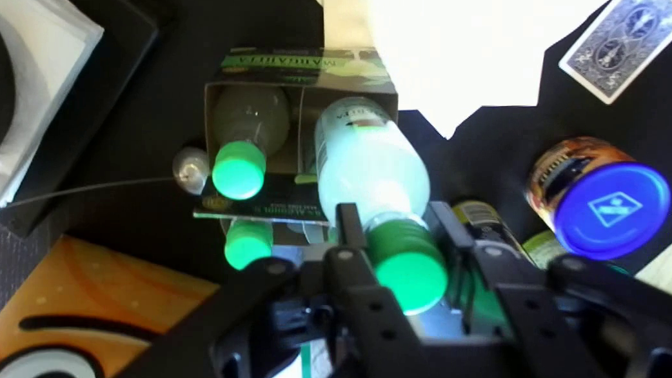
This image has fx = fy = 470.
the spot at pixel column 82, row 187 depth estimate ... 413 mm
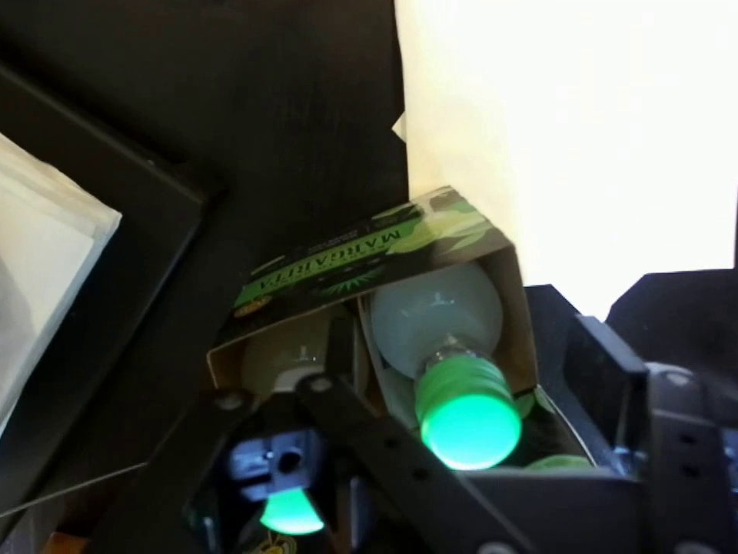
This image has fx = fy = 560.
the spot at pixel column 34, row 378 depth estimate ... 255 mm
